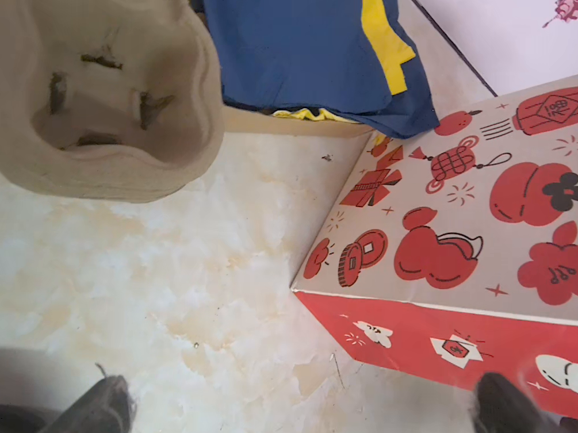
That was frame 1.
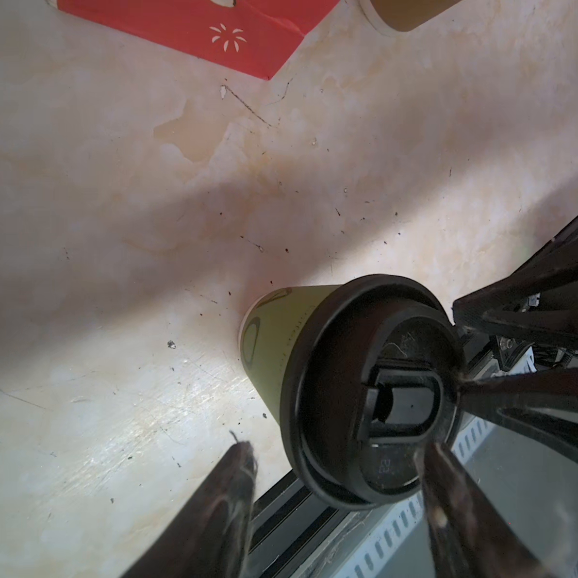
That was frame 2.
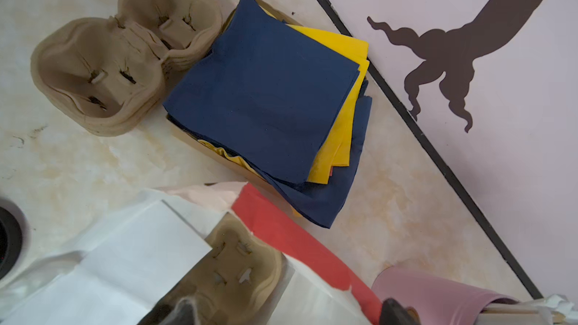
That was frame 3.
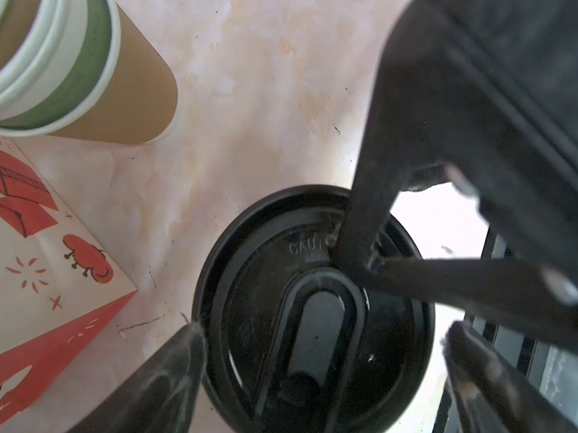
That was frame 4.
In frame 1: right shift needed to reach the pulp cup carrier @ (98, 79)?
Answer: Nope
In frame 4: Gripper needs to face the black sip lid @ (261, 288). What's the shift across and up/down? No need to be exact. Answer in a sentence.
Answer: To face the black sip lid @ (261, 288) head-on, the hand should translate 22 millimeters left and 2 millimeters up.
